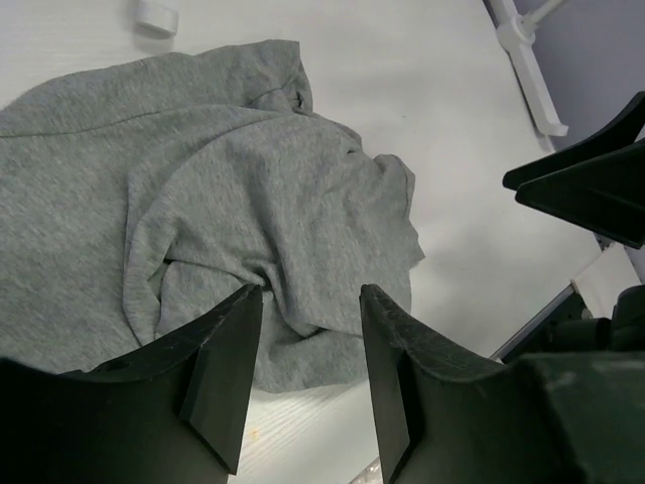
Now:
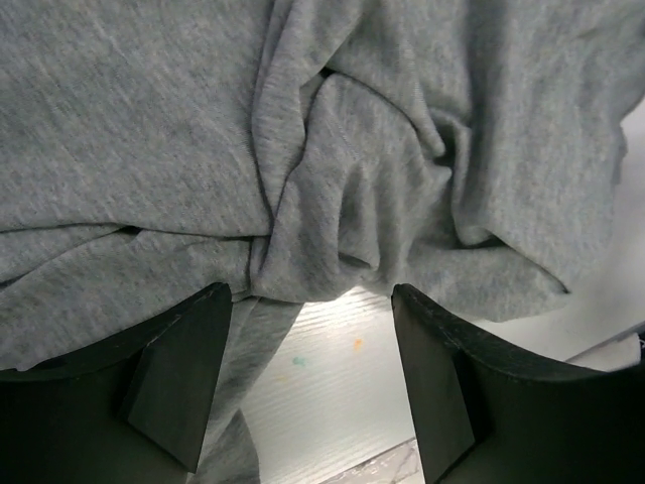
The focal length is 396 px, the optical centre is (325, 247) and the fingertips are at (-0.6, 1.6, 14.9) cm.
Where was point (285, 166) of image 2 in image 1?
[150, 325]
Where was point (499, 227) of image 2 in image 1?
[312, 318]
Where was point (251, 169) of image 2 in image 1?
[129, 333]
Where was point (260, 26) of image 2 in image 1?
[120, 249]
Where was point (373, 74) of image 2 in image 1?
[194, 256]
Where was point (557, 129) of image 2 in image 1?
[334, 247]
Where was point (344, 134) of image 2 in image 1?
[182, 295]
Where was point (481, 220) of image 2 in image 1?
[299, 318]
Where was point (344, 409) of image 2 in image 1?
out of view
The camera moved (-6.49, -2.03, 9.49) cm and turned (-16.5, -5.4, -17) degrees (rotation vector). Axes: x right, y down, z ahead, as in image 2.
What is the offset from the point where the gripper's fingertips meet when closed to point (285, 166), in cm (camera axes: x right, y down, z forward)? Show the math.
Same point in image 1: (150, 325)
Lens distortion: small
With the camera's turn undone = (150, 325) rotated by (16.5, 5.4, 17) degrees = (194, 163)
Shift in x = 194 - 285 = -91 px
Pixels from centre = 194 - 325 = -131 px
Depth = (focal length × move right - pixels from centre × move ahead) / shift = (396 × (-6.49) - (-131) × 9.49) / (-91) = (-2570.04 - (-1243.19)) / (-91) = -1326.85 / (-91) = 14.6 cm
Right of the camera = (x - centre x) × depth / focal length = (285 - 325) × 14.6 / 396 = -1.5 cm
Down from the camera = (y - centre y) × depth / focal length = (166 - 247) × 14.6 / 396 = -3.0 cm
Offset = (right, down, depth) - fingertips = (-1.5, -3.0, 14.6) - (-0.6, 1.6, 14.9) = (-0.9, -4.6, -0.3) cm
Between the fingers? no
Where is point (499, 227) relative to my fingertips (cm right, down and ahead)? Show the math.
Same point in image 1: (312, 318)
Lens distortion: small
With the camera's turn undone = (312, 318) rotated by (16.5, 5.4, 17) degrees = (346, 203)
Shift in x = 346 - 499 = -153 px
Pixels from centre = 346 - 325 = 21 px
Depth = (focal length × move right - pixels from centre × move ahead) / shift = (396 × (-6.49) - 21 × 9.49) / (-153) = (-2570.04 - 199.29) / (-153) = -2769.33 / (-153) = 18.1 cm
Right of the camera = (x - centre x) × depth / focal length = (499 - 325) × 18.1 / 396 = 8.0 cm
Down from the camera = (y - centre y) × depth / focal length = (227 - 247) × 18.1 / 396 = -0.9 cm
Offset = (right, down, depth) - fingertips = (8.0, -0.9, 18.1) - (-0.6, 1.6, 14.9) = (8.6, -2.5, 3.2) cm
Between the fingers? no
